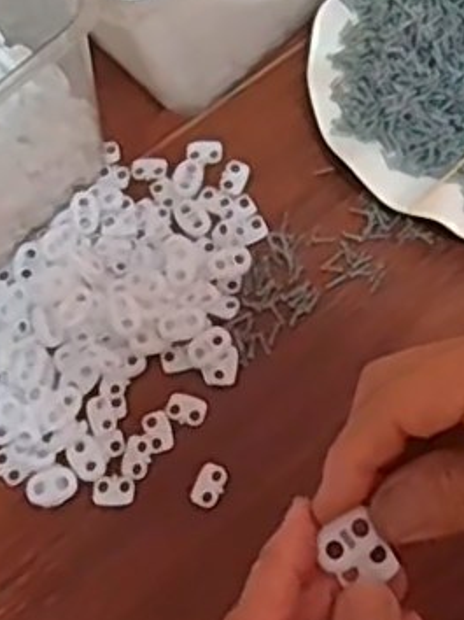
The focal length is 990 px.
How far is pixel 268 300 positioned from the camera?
1.632ft

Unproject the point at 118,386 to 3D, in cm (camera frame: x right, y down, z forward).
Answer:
(-5.4, 3.5, 49.0)

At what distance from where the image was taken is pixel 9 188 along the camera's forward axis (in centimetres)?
49.9

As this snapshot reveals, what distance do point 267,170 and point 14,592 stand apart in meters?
0.231

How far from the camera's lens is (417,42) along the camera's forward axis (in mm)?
508

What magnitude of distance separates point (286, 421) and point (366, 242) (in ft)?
0.322

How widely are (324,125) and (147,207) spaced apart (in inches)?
3.98

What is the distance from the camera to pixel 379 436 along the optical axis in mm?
299

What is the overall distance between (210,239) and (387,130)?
0.348ft

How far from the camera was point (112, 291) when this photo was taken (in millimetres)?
491

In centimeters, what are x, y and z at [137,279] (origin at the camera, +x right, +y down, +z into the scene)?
(-4.6, -1.6, 49.0)

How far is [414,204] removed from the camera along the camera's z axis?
0.483 m

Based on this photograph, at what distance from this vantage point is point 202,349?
488 millimetres

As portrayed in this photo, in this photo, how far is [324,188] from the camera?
51.4 centimetres

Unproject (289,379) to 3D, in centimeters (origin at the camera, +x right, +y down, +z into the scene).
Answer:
(2.8, 3.2, 48.4)

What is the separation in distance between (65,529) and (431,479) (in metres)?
0.222

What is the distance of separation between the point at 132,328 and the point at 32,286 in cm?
5.5

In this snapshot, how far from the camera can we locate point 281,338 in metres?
0.493
